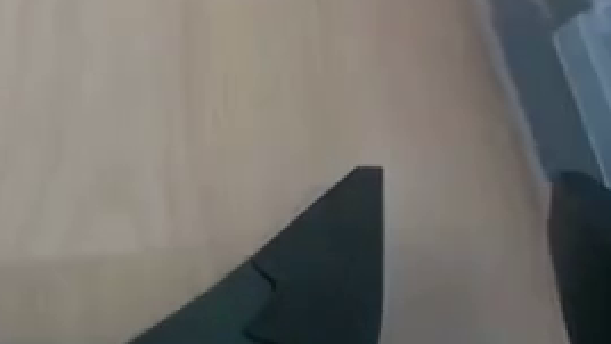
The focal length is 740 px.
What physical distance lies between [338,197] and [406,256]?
33 mm

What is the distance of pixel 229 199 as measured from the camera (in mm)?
121

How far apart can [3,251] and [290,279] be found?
0.06 m

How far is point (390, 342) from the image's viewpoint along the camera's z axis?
4.59 inches

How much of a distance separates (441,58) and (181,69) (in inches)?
1.79

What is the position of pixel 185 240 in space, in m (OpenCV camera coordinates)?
(-0.018, 0.010, 0.118)

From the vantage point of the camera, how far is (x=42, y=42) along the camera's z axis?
0.380ft

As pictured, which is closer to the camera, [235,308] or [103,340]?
[235,308]

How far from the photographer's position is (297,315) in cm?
6.6

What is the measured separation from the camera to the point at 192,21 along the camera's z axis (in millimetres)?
123

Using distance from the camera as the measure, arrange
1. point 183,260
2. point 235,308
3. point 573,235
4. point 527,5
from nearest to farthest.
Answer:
point 235,308 < point 573,235 < point 183,260 < point 527,5

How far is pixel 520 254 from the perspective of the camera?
0.13 m

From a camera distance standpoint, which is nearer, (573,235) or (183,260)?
(573,235)

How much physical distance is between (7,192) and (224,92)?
3.5 centimetres

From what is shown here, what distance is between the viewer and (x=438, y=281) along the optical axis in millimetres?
121

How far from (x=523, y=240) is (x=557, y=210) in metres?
0.03

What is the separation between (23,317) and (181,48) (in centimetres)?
4.5

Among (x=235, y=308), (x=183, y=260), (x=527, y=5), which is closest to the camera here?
(x=235, y=308)

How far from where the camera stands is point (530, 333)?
12.3cm

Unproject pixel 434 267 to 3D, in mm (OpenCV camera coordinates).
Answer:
(21, 15, 121)

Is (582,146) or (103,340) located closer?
(103,340)

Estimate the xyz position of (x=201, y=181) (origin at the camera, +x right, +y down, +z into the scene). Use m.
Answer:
(-0.016, 0.001, 0.121)

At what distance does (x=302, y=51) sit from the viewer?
0.13 m
